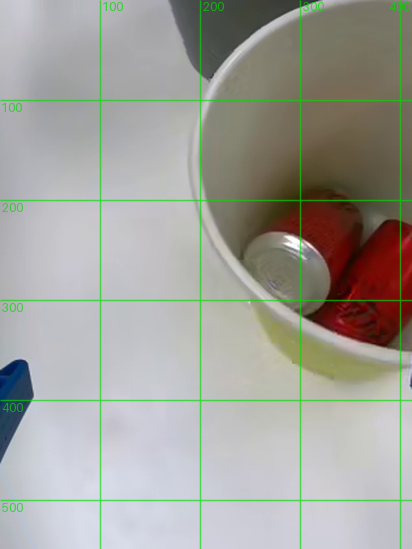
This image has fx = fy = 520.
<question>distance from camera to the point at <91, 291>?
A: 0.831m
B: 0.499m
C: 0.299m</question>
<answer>B</answer>
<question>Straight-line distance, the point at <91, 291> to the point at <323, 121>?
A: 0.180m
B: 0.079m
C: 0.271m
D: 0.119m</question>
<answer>C</answer>
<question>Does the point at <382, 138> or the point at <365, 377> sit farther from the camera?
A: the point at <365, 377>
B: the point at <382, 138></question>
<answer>A</answer>
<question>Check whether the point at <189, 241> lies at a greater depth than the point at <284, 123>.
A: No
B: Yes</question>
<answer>B</answer>
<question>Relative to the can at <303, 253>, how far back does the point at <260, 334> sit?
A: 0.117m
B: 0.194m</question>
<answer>A</answer>
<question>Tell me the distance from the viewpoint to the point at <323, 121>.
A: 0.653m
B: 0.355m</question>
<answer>B</answer>
